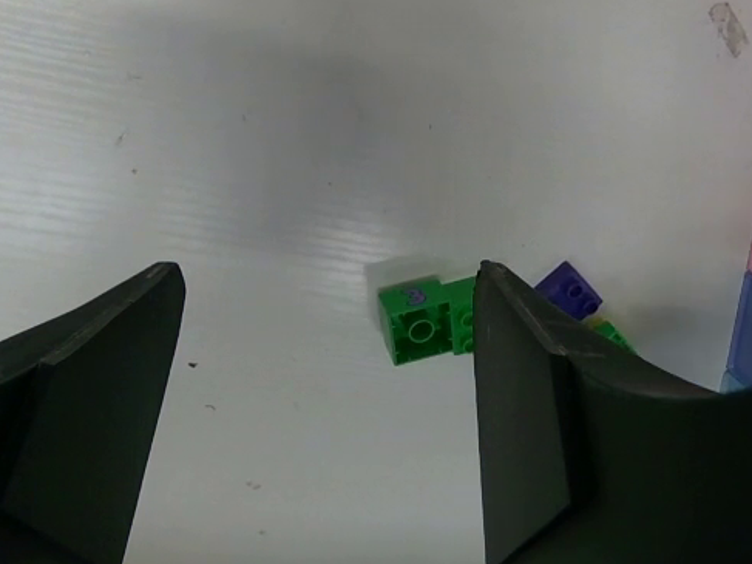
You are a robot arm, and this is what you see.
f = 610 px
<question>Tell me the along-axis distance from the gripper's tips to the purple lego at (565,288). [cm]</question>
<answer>8.8 cm</answer>
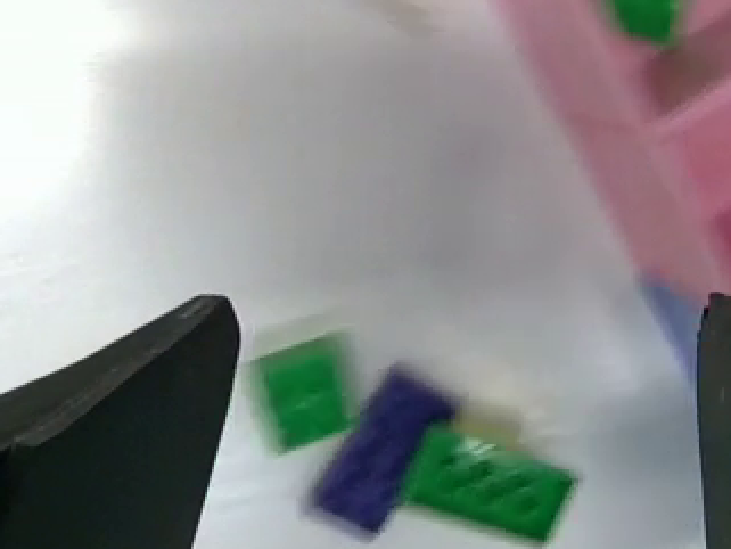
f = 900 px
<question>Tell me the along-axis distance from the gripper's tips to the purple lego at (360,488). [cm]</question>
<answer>5.5 cm</answer>
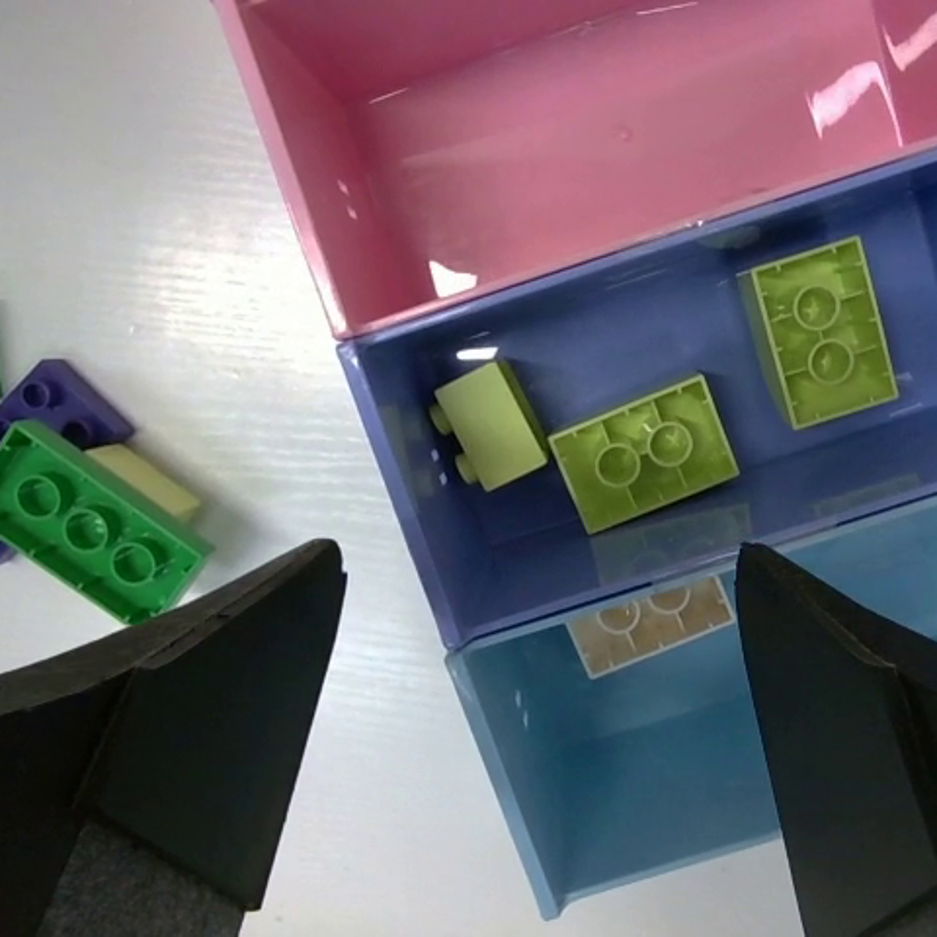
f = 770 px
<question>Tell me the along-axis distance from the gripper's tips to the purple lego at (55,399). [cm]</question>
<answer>8.0 cm</answer>
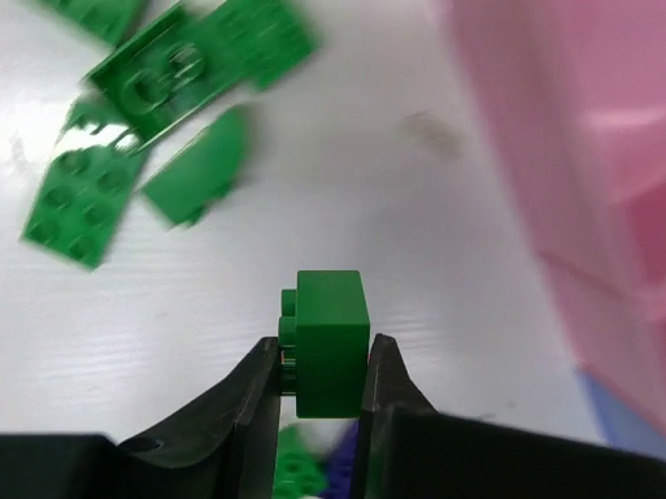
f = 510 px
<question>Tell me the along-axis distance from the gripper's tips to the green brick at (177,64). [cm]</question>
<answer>10.1 cm</answer>
